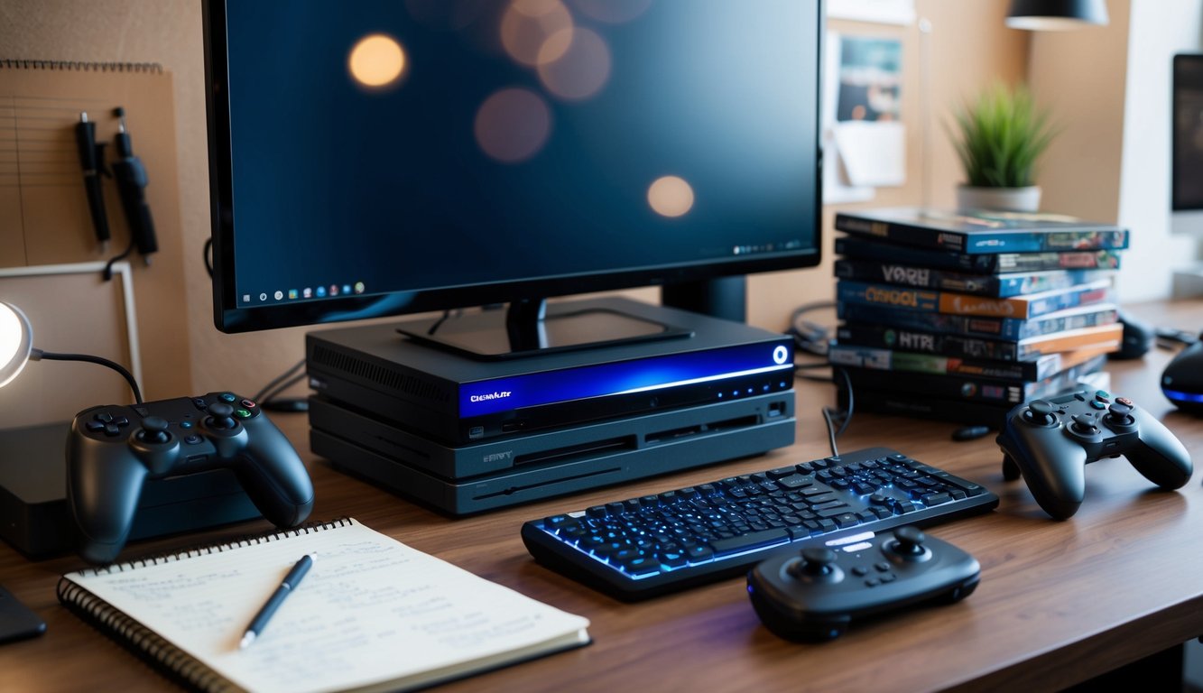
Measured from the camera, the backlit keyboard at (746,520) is 119.3 centimetres away.
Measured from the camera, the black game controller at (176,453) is 115.4 centimetres away.
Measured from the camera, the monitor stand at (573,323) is 147.8 centimetres away.
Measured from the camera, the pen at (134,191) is 143.9 centimetres away.
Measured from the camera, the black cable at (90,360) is 131.2 centimetres away.
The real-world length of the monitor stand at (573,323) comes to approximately 28.6 centimetres.
